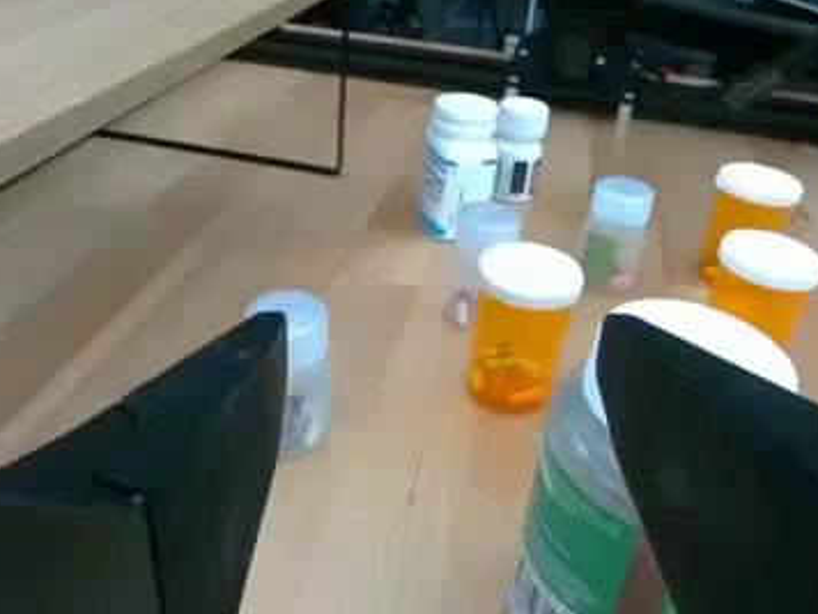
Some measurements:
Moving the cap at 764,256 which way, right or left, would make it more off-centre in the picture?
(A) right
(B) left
A

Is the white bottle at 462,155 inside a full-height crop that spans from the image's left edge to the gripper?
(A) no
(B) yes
A

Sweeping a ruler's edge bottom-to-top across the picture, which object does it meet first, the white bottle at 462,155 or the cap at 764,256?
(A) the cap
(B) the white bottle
A

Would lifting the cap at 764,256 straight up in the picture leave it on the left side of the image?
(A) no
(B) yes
A

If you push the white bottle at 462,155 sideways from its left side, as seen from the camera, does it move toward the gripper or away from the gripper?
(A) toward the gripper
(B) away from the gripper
B

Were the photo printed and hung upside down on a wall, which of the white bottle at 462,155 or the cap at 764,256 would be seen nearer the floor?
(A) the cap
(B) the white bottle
B

